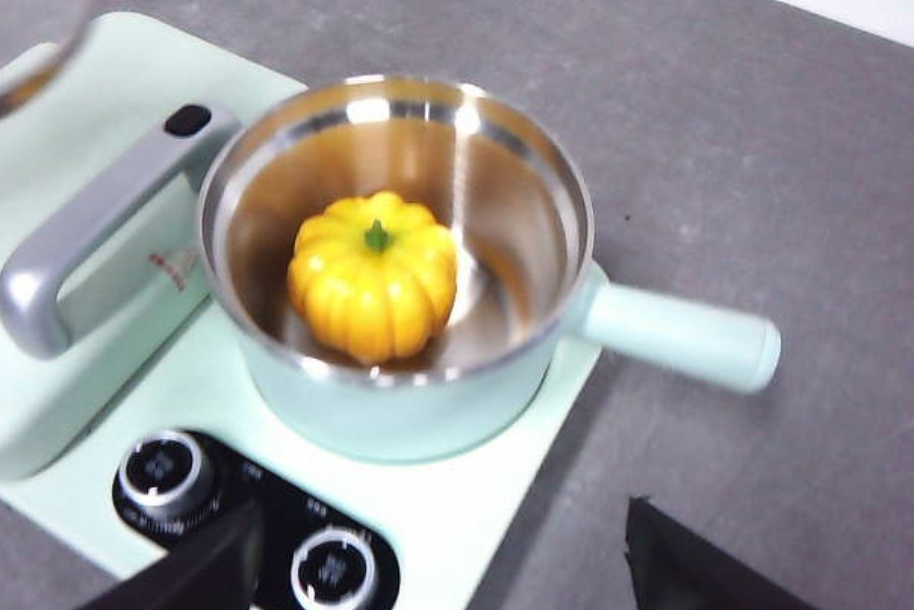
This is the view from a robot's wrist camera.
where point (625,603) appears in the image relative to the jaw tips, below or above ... Below.
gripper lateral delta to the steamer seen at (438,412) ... 0.2 centimetres to the left.
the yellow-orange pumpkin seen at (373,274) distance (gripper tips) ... 18.5 centimetres.
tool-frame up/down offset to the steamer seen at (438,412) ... 4.1 centimetres down.
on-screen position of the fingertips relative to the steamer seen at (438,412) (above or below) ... Below.
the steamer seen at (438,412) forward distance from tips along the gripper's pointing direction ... 13.3 centimetres.
